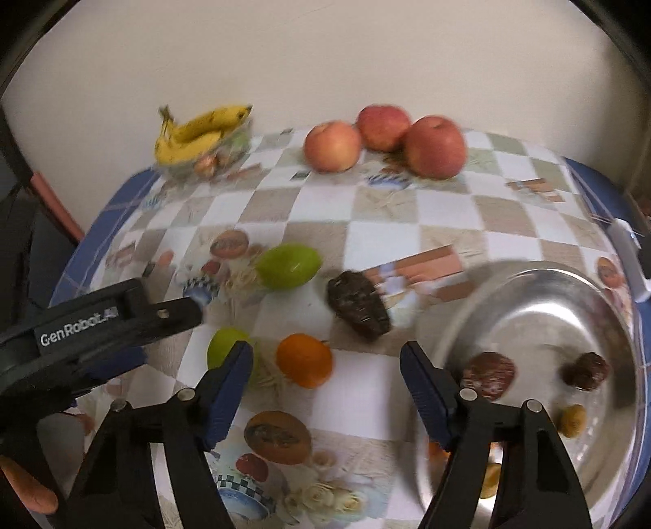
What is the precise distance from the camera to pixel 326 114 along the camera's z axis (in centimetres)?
36.6

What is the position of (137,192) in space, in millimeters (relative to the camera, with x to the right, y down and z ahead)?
(-447, -210, 447)

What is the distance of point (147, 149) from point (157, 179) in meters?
0.149

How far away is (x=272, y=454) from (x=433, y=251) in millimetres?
207

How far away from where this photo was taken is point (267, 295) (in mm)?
219

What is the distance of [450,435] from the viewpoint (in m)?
0.059

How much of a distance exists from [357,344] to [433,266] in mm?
90

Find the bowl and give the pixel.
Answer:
(610, 326)

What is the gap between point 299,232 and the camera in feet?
0.802

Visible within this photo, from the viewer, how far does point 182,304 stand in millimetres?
125

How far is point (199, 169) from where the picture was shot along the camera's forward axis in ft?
1.143

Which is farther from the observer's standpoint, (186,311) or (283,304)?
(283,304)

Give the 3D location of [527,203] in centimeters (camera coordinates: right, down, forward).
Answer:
(23.8, -9.0, 21.0)

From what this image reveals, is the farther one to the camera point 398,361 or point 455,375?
point 398,361

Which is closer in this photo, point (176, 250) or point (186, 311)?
point (186, 311)

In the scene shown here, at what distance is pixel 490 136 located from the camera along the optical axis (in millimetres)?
282

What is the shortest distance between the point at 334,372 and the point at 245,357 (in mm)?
87

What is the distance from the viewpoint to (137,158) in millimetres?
496
